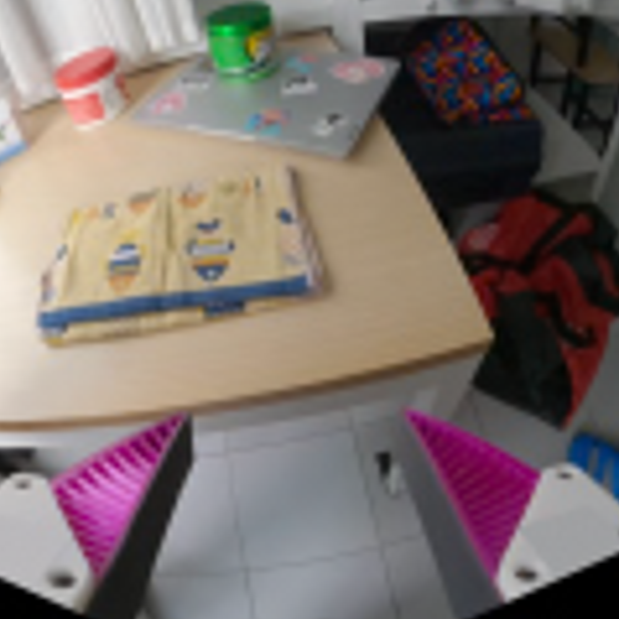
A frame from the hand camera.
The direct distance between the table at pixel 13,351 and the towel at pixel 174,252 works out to 7.2 inches.
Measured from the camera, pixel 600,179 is 44.7 inches away.
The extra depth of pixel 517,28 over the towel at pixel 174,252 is 43.7 inches.
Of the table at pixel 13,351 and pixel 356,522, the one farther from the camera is pixel 356,522.
